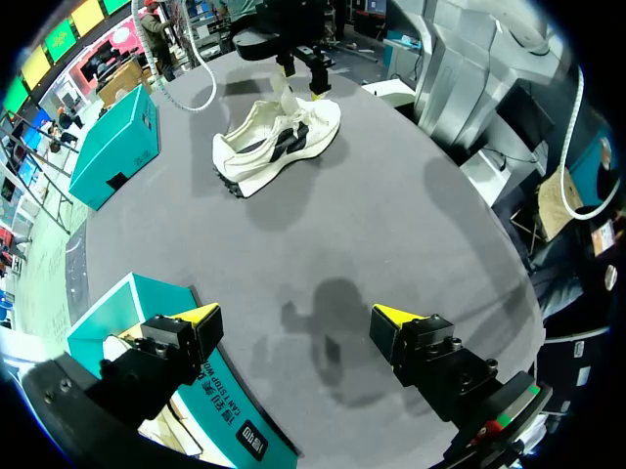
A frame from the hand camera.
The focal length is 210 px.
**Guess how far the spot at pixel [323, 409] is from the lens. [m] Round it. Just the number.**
0.23

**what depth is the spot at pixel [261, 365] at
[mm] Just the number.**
266

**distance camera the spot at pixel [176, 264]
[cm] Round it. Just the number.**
33

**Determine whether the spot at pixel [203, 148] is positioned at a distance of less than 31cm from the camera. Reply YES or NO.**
NO

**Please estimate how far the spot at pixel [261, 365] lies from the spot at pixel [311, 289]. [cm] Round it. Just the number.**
15

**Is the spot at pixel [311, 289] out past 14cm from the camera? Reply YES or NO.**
YES

